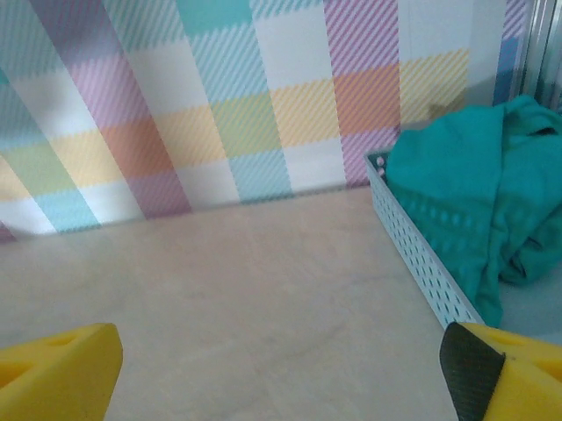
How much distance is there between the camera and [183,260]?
0.480 m

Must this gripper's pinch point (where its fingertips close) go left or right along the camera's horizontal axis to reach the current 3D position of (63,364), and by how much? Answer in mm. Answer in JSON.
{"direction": "left", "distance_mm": 46}

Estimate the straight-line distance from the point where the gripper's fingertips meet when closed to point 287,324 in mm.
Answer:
277

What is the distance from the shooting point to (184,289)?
432 mm

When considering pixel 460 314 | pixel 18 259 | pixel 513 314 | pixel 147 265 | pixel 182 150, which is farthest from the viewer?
pixel 18 259

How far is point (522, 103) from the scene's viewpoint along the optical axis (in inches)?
15.30

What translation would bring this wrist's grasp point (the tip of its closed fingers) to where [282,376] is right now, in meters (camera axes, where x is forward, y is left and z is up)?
(0.220, -0.003, -0.115)

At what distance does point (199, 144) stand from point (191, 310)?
0.817 feet

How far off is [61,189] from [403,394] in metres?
0.581

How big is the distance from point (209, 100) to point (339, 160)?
0.212m

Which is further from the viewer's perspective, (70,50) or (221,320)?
(70,50)

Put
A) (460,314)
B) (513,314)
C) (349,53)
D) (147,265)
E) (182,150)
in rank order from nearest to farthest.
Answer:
1. (460,314)
2. (513,314)
3. (349,53)
4. (147,265)
5. (182,150)

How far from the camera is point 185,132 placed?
512mm

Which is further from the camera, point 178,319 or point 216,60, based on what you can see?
point 216,60

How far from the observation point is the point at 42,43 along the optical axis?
1.459 feet

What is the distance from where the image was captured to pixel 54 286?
1.628 feet

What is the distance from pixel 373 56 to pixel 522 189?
244mm

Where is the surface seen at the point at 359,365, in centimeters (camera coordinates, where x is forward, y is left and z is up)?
(30.6, -7.4, -13.7)

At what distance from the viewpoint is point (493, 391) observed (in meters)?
0.073

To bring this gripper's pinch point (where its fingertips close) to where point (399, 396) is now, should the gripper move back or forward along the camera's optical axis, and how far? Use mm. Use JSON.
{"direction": "forward", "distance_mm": 185}

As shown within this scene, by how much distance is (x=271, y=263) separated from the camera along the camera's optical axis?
0.436 metres

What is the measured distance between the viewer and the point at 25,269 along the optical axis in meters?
0.548

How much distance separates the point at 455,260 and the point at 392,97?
0.259 metres

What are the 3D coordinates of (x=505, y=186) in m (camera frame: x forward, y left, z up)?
(0.333, -0.222, 0.025)

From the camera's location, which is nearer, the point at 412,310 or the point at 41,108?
the point at 412,310

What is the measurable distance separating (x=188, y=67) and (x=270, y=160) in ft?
0.572

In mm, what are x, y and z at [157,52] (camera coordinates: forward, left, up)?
(449, 156, 209)
